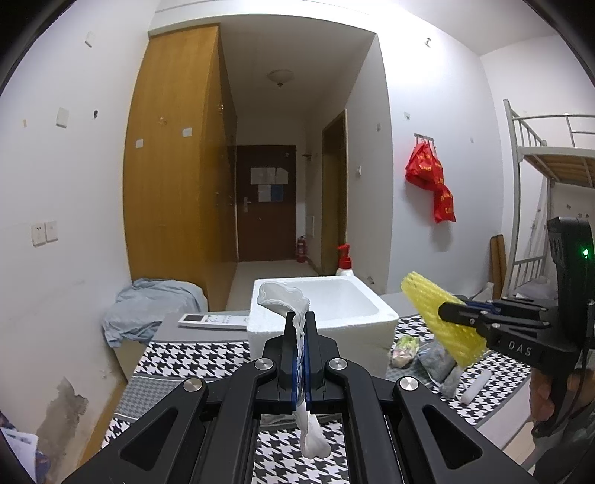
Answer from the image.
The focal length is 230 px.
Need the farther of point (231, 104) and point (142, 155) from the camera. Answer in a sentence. The farther one is point (231, 104).
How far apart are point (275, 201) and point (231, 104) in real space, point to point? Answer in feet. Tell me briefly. Close to 6 ft.
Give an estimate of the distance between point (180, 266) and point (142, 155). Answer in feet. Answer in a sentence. It's about 3 ft.
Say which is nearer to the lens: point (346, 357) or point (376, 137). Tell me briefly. Should be point (346, 357).
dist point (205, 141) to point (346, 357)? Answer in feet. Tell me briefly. About 5 ft.
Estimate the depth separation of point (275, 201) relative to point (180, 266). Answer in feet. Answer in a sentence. Point (275, 201) is farther by 8 ft.
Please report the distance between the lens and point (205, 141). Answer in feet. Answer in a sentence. Point (205, 141) sits about 4 ft away.
